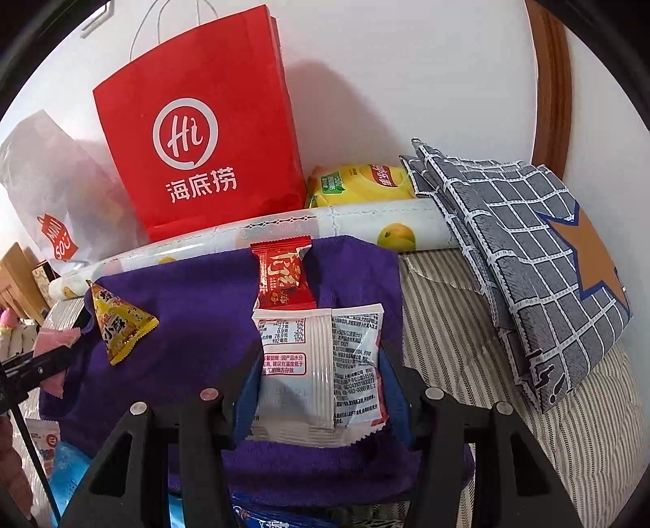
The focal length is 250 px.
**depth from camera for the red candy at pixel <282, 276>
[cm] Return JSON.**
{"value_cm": 20.9}

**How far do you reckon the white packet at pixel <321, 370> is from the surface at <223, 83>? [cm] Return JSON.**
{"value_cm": 25.1}

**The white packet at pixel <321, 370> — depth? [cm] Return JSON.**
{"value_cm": 9.9}

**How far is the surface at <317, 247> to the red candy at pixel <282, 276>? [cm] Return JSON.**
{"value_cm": 4.4}

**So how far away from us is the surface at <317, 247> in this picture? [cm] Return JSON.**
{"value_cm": 22.8}

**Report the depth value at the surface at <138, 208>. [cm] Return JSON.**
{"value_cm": 25.7}

